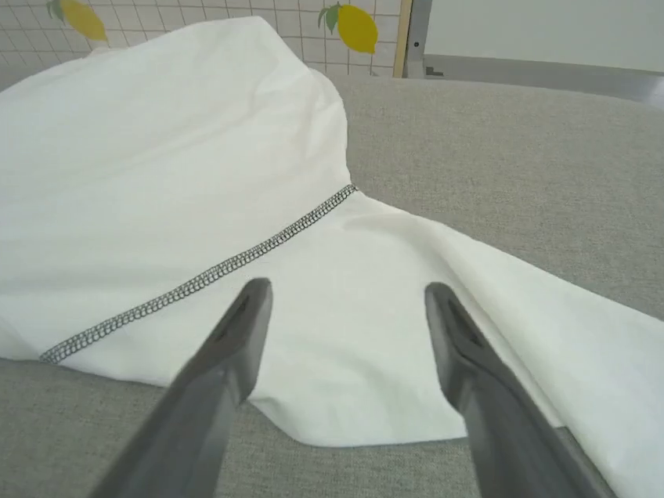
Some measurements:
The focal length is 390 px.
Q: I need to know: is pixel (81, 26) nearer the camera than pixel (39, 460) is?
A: no
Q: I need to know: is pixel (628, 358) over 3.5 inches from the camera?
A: yes
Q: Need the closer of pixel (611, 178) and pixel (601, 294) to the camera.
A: In the depth comparison of pixel (611, 178) and pixel (601, 294), the closer one is pixel (601, 294).
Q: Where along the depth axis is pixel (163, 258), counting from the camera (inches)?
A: The distance from the camera to pixel (163, 258) comes out to 8.4 inches.
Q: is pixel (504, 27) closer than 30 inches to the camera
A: no
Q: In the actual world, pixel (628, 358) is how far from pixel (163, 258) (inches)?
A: Measured point to point, pixel (628, 358) and pixel (163, 258) are 9.7 inches apart.
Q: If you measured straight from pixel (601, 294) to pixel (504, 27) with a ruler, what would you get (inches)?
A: distance from pixel (601, 294) to pixel (504, 27) is roughly 36.3 inches
